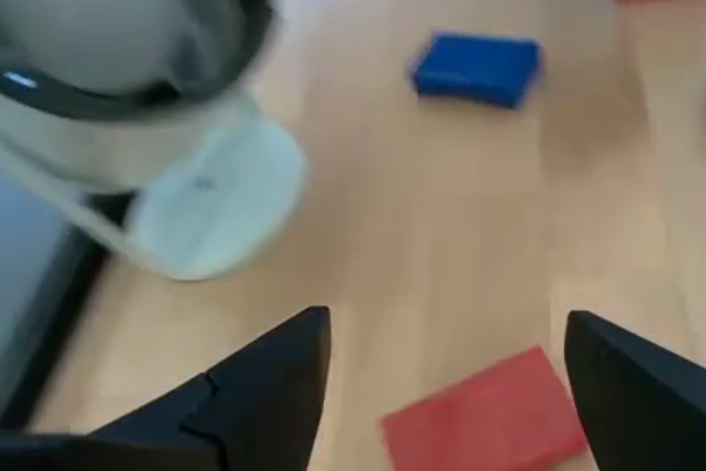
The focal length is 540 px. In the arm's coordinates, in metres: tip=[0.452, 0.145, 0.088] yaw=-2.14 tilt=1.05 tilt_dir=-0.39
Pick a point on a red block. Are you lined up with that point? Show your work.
Red block: pixel (484, 431)
Where the gripper would land if lowered straight down: (506, 449)
Error right in the picture ≈ -0.007 m
Error up in the picture ≈ 0.007 m
Picture right, in the arm's axes = (cos(yaw), sin(yaw)) = (cos(-2.14), sin(-2.14)) = (-0.539, -0.842)
Picture up, in the arm's axes = (-sin(yaw), cos(yaw)) = (0.842, -0.539)
Move = error right * picture right + error up * picture up = -0.007 * (-0.539, -0.842) + 0.007 * (0.842, -0.539) = (0.010, 0.002) m
Goal = tip + move = (0.452, 0.145) + (0.010, 0.002) = (0.462, 0.147) m
Distance to move = sqrt(0.010^2 + 0.002^2) = 0.010 m
Lined up (within 0.02 m)? 0.010 < 0.02, so yes
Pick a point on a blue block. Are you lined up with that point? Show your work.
Blue block: pixel (479, 67)
Where the gripper would land if lowered straight down: (506, 449)
Error right in the picture ≈ 0.012 m, after correcting for the viewing angle (in raw pixels, the point is left of the landing spot)
Error up in the picture ≈ 0.186 m
Picture right, in the arm's axes = (cos(yaw), sin(yaw)) = (cos(-2.14), sin(-2.14)) = (-0.539, -0.842)
Picture up, in the arm's axes = (-sin(yaw), cos(yaw)) = (0.842, -0.539)
Move = error right * picture right + error up * picture up = 0.012 * (-0.539, -0.842) + 0.186 * (0.842, -0.539) = (0.150, -0.110) m
Goal = tip + move = (0.452, 0.145) + (0.150, -0.110) = (0.602, 0.035) m
Distance to move = sqrt(0.150^2 + (-0.110)^2) = 0.186 m
Lined up (within 0.02 m)? 0.186 >= 0.02, so no
